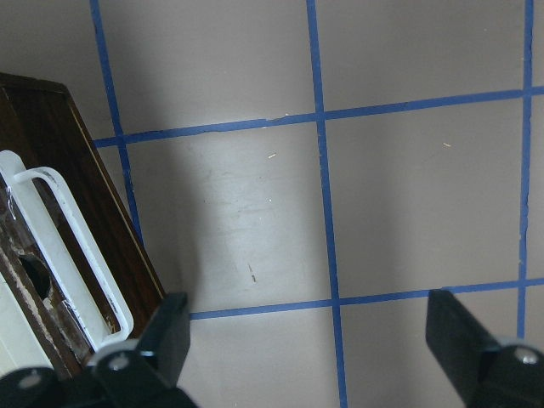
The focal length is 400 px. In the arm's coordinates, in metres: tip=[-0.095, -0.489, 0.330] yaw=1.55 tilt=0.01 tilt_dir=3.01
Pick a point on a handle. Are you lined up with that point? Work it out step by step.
Handle: at (18, 178)
Spot straight below the gripper: (294, 183)
Offset right in the picture ≈ -0.219 m
Offset up in the picture ≈ 0.030 m
Picture right, in the arm's axes = (cos(yaw), sin(yaw)) = (cos(1.55), sin(1.55)) = (0.021, 1.000)
Picture up, in the arm's axes = (-sin(yaw), cos(yaw)) = (-1.000, 0.021)
Move = offset right × picture right + offset up × picture up = -0.219 × (0.021, 1.000) + 0.030 × (-1.000, 0.021) = (-0.035, -0.218) m
Target = tip + move = (-0.095, -0.489) + (-0.035, -0.218) = (-0.130, -0.707) m
Distance to move = √((-0.035)² + (-0.218)²) = 0.221 m
Lined up (within 0.02 m)? 0.221 ≥ 0.02, so no
